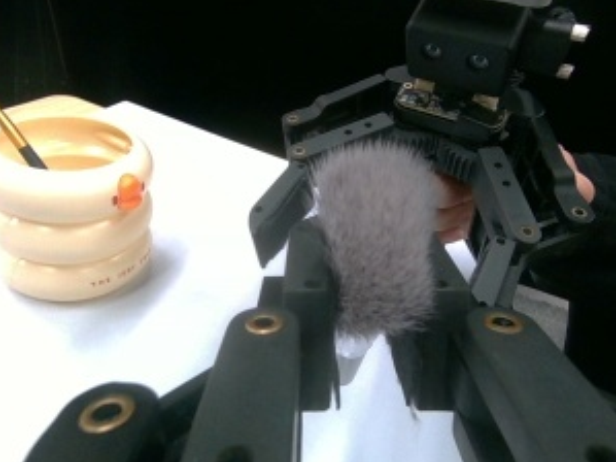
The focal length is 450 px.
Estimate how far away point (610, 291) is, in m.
0.30
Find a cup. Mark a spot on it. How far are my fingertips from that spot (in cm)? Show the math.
Where the fingertips would meet: at (353, 254), depth ≈ 11.4 cm
Cup: at (69, 211), depth ≈ 25.3 cm
Ahead = object depth - fingertip depth = 25.3 - 11.4 = 13.9 cm
Right of the fingertips ≈ -15.0 cm
Down from the fingertips ≈ -1.5 cm
Straight-line distance = √(ahead² + right² + down²) = √(13.9² + (-15.0)² + (-1.5)²) = 20.5 cm
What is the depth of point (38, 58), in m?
1.25
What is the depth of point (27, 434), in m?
0.23
